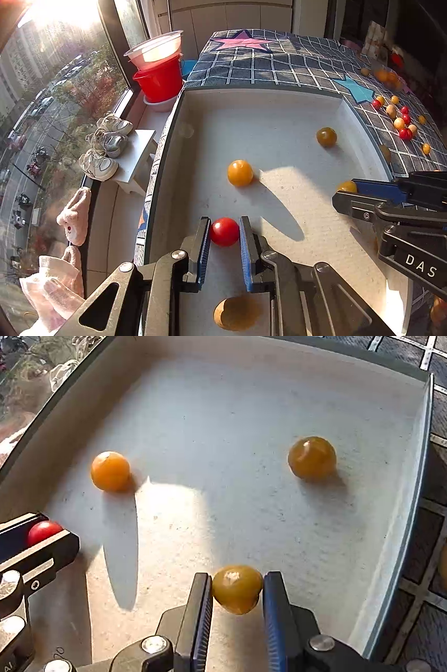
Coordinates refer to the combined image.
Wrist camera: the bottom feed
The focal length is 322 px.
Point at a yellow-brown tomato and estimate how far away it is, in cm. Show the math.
Position in the image: (237, 589)
Edge pixels: (237, 564), (237, 615)
Apparent size = 615 - 564 = 51 px
Actual size ≈ 1.9 cm
Depth = focal length · actual size / apparent size = 322 · 1.9 / 51 = 12.0 cm
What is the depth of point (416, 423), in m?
0.14
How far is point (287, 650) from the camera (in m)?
0.07
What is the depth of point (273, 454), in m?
0.16
